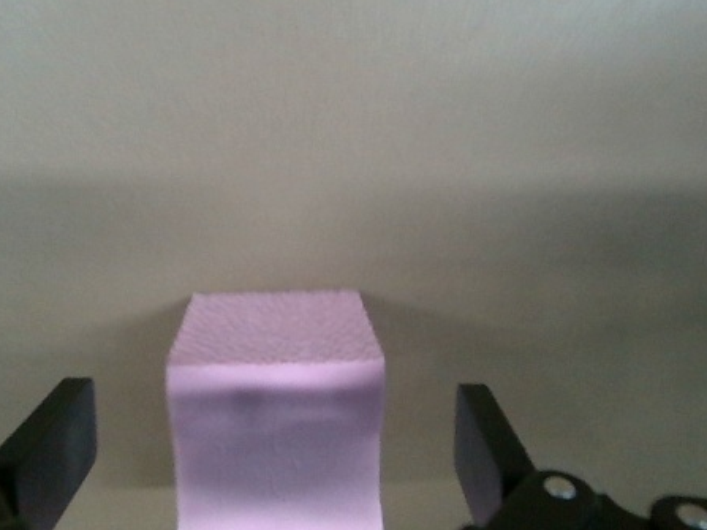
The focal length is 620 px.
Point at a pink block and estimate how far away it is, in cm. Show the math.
Pixel: (272, 421)
Edge pixels: (171, 423), (381, 423)
Apparent span = 381 - 171 = 210 px
True span ≈ 5.9 cm
Distance = focal length × true span / apparent span = 620 × 5.9 / 210 = 17.4 cm
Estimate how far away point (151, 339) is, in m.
0.223
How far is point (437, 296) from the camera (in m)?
0.228
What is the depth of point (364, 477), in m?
0.175
